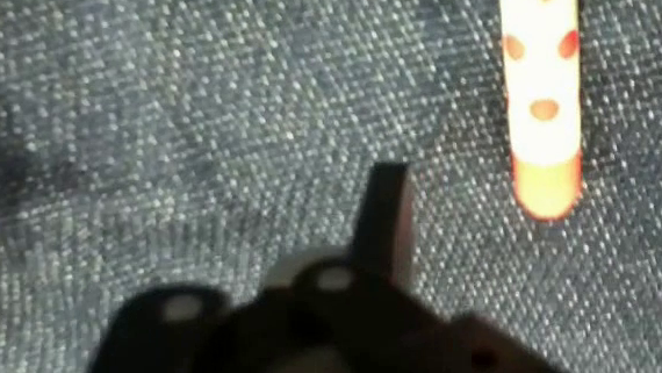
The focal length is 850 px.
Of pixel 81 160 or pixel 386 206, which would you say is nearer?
pixel 386 206

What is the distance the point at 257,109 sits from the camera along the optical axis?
234 millimetres

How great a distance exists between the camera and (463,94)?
0.709 ft

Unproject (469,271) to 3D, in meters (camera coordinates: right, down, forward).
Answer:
(0.041, 0.025, 0.253)

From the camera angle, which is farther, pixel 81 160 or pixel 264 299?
pixel 81 160

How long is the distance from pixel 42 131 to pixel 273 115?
0.068 m

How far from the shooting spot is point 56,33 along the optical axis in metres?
0.234

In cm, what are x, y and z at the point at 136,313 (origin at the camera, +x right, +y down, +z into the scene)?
(-2.4, 1.5, 11.4)

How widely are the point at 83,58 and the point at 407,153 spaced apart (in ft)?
0.292

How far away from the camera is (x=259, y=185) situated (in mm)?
250

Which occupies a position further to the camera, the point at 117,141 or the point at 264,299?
the point at 117,141

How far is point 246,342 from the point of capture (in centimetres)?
11.7

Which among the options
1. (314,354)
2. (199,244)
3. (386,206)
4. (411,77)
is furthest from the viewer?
(199,244)

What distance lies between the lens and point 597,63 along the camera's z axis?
0.202m

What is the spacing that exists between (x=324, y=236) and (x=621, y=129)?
0.093 m

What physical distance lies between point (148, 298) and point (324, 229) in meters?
0.142

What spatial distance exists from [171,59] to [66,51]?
2.8 centimetres

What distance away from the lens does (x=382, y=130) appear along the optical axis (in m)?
0.229

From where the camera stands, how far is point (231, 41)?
223 mm

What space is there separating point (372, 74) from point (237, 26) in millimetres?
36

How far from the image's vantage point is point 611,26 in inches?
7.67

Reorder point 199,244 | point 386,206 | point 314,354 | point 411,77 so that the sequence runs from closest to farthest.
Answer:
point 314,354, point 386,206, point 411,77, point 199,244

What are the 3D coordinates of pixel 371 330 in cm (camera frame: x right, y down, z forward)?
(0.5, 1.7, 10.6)
